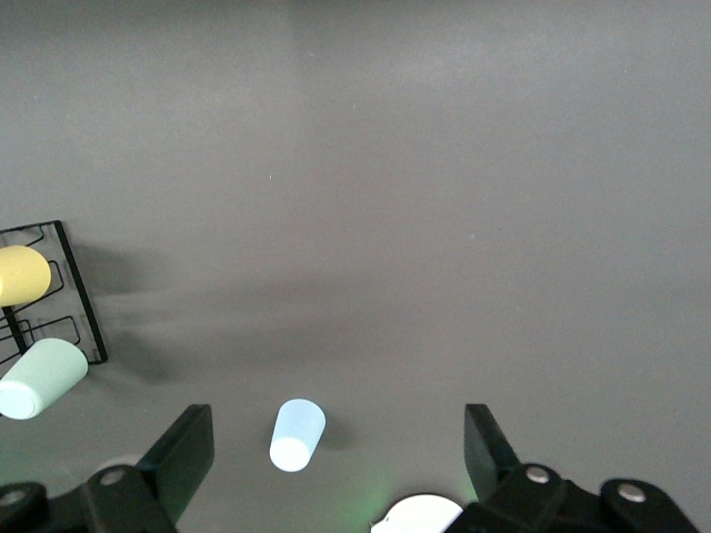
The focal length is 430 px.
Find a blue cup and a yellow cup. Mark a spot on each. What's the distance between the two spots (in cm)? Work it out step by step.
Blue cup: at (298, 434), depth ~ 60.2 cm
Yellow cup: at (22, 274), depth ~ 52.2 cm
Difference in the image plane ~ 39.8 cm
Depth difference = 60.2 - 52.2 = 8.0 cm
Total distance = sqrt(difference in the image plane**2 + depth difference**2) = sqrt(39.8**2 + 8.0**2) = 40.6 cm
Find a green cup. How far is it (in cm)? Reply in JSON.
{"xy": [43, 378], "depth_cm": 53.7}
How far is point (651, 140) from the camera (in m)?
0.52
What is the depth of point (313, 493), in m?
0.72
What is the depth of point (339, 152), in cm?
55.4
